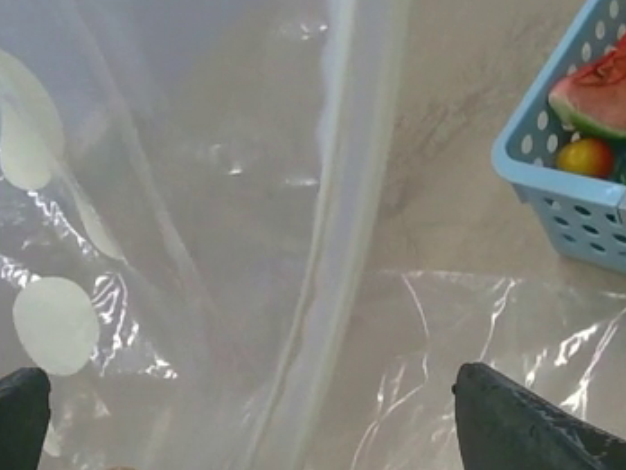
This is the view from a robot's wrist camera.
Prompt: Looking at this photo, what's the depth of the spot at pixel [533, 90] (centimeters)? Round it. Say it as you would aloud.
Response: thirty-three centimetres

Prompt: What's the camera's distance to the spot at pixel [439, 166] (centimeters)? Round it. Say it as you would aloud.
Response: forty-five centimetres

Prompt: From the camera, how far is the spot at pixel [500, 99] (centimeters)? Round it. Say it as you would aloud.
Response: forty-five centimetres

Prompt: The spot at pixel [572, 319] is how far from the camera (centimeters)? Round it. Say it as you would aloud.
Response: thirty-four centimetres

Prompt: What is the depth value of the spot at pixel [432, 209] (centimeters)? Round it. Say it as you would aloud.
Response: forty-three centimetres

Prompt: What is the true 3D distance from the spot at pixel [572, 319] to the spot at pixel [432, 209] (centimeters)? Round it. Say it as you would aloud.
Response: twelve centimetres

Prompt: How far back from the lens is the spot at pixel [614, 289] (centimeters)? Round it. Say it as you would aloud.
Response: thirty-four centimetres

